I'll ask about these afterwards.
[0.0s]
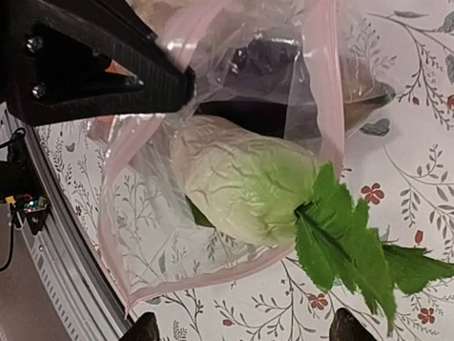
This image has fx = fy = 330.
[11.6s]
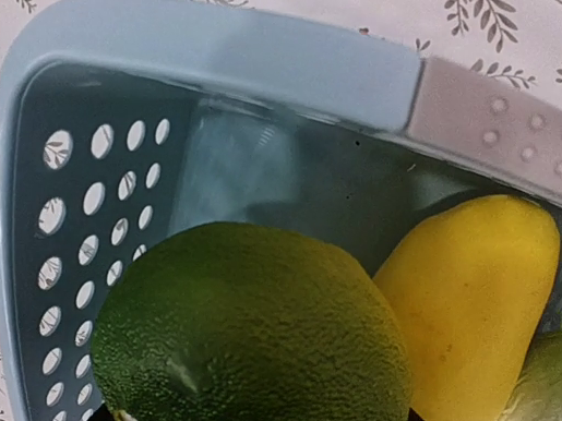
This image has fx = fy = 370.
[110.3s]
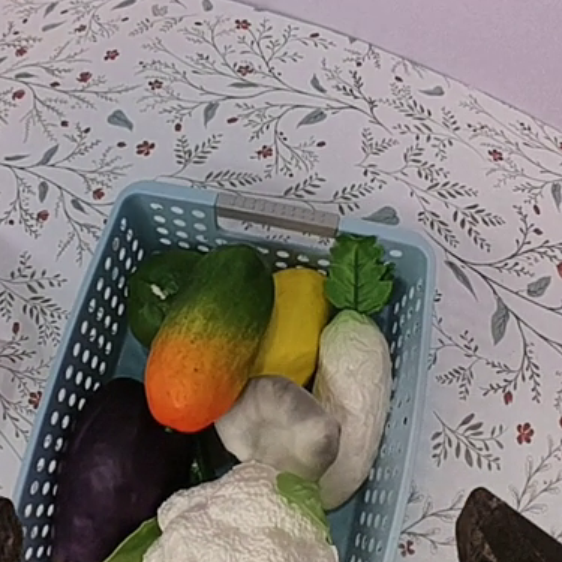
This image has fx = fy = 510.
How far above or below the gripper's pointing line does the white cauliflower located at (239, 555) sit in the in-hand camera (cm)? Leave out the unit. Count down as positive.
+13.0
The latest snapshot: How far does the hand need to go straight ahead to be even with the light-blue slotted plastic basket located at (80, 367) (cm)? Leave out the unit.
19.2
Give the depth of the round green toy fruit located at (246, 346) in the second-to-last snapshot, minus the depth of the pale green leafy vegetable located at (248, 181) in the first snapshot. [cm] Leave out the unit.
-6.7
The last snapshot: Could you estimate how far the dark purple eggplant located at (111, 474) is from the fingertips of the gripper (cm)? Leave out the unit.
19.7
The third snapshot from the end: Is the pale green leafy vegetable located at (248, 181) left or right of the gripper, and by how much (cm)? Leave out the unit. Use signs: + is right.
+0.2
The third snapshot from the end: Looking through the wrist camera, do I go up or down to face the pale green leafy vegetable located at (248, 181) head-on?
up
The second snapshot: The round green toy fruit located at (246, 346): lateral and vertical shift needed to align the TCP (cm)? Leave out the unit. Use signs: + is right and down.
(-0.1, -4.2)
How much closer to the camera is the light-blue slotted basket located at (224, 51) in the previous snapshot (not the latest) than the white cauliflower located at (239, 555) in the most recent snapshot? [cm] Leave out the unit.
17.5
